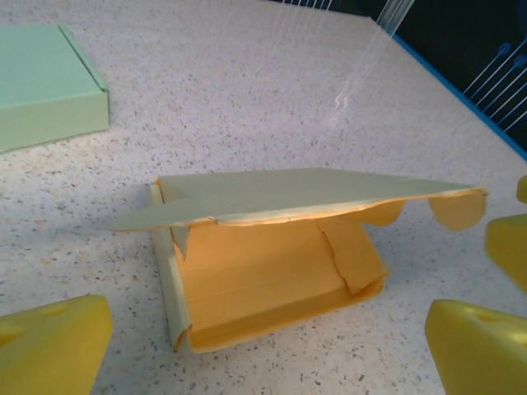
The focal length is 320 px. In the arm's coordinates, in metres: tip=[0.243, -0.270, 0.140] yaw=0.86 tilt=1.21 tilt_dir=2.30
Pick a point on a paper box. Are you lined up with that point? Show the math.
Paper box: pixel (53, 92)
Spot straight below the gripper: (196, 393)
Error right in the picture ≈ -0.143 m
Error up in the picture ≈ 0.182 m
Picture right, in the arm's axes = (cos(yaw), sin(yaw)) = (cos(0.86), sin(0.86)) = (0.652, 0.758)
Picture up, in the arm's axes = (-sin(yaw), cos(yaw)) = (-0.758, 0.652)
Move = error right × picture right + error up × picture up = -0.143 × (0.652, 0.758) + 0.182 × (-0.758, 0.652) = (-0.231, 0.010) m
New position = tip + move = (0.243, -0.270) + (-0.231, 0.010) = (0.012, -0.260) m
Length of the move = √((-0.231)² + 0.010²) = 0.231 m
Lined up (within 0.02 m)? 0.231 ≥ 0.02, so no
